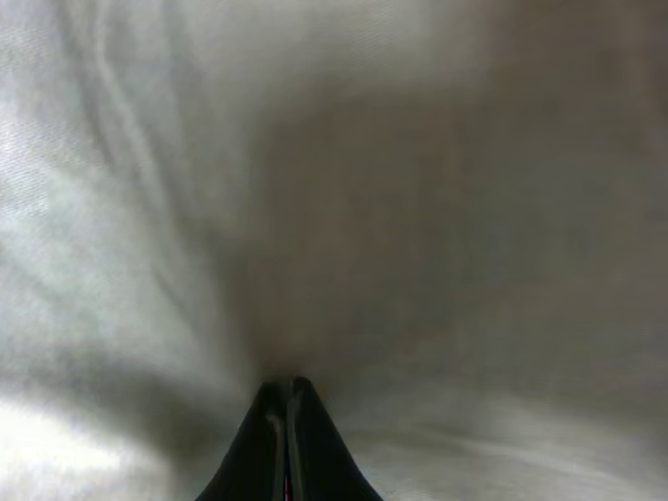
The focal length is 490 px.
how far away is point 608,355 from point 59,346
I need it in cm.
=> 10.8 cm
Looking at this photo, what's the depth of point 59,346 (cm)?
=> 9.9 cm
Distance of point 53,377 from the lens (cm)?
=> 10.1 cm
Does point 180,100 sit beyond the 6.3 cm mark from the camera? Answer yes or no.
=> yes
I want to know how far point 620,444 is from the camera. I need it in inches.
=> 3.7 in
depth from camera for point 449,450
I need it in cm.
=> 9.8 cm
